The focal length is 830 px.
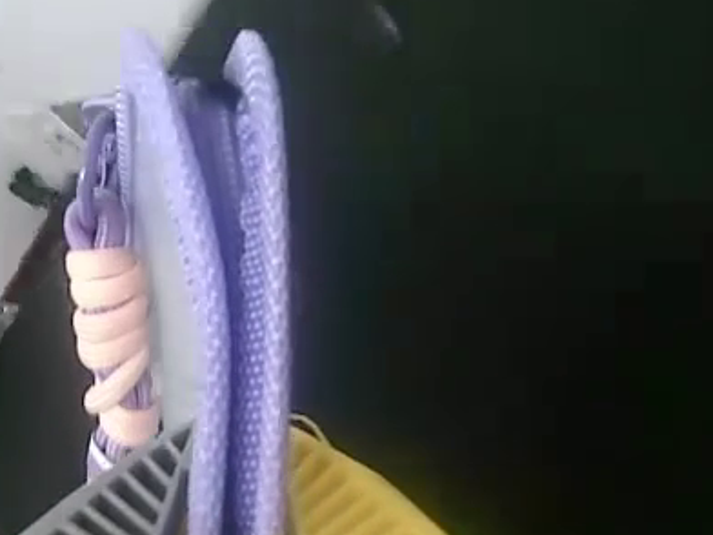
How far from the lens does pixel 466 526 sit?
28.1 cm

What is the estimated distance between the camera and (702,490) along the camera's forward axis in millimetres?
244

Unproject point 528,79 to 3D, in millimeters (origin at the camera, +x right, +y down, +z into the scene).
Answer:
(74, -81, 368)

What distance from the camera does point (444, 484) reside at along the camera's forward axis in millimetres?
294

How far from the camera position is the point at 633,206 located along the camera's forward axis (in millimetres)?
305

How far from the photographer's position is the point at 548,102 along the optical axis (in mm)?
354

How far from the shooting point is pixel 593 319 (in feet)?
0.958

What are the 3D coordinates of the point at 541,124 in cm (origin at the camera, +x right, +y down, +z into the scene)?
(7.6, -5.8, 35.0)

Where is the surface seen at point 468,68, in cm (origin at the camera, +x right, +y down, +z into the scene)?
(5.2, -9.2, 39.4)

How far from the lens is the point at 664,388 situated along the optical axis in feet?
0.871

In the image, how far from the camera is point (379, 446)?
319 mm

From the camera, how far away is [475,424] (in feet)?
0.981
